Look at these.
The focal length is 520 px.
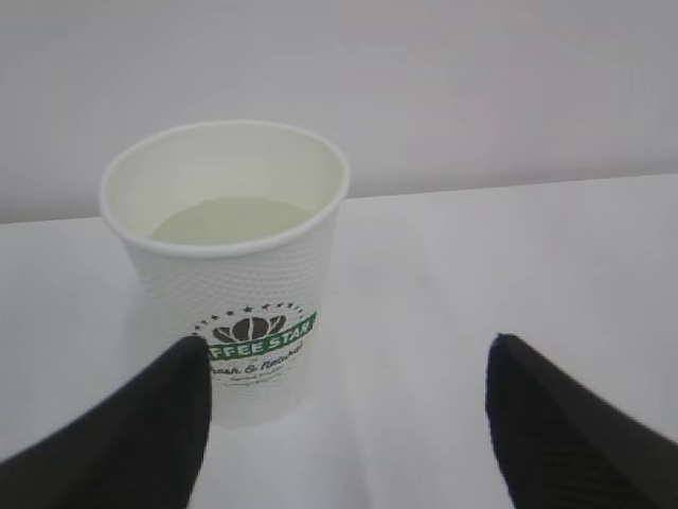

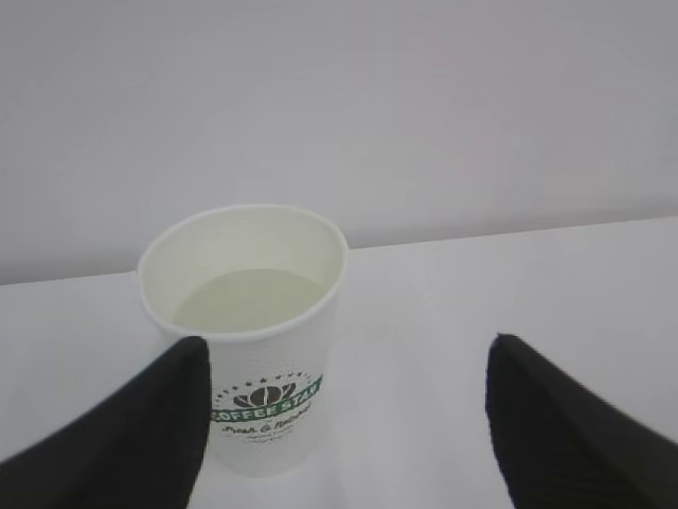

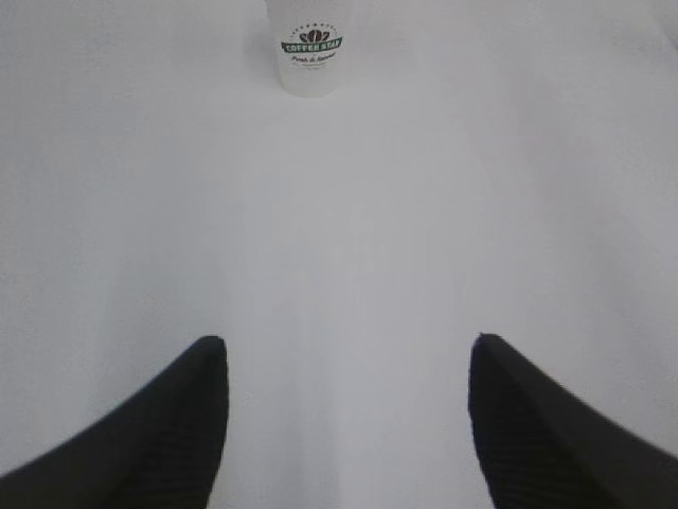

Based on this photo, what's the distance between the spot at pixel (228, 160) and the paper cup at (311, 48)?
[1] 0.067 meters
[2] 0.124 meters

2

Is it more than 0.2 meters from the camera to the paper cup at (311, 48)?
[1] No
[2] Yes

2

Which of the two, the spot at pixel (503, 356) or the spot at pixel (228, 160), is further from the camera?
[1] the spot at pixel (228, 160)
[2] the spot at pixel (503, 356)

1

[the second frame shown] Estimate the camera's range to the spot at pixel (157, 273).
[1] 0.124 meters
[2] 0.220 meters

2

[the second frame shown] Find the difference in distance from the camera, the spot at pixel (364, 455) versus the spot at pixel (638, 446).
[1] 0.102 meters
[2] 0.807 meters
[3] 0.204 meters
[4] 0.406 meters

3

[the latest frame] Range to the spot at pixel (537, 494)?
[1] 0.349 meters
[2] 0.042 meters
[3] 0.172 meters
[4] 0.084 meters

4

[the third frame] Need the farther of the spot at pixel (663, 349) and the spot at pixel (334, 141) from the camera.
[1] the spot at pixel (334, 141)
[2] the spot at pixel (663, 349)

1

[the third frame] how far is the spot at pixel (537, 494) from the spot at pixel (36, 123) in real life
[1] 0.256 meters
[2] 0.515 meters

2

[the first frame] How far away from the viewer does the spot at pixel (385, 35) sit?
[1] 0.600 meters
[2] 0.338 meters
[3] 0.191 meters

2

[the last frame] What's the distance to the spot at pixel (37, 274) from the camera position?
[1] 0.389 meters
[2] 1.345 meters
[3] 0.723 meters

1

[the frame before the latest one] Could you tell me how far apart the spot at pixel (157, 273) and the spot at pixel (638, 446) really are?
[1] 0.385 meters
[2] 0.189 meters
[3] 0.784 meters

2

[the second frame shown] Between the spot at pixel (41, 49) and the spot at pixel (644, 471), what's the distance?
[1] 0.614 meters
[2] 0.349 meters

2

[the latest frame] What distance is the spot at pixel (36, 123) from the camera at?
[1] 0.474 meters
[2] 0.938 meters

1

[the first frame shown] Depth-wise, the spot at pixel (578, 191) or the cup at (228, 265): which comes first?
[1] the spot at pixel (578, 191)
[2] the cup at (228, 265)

2

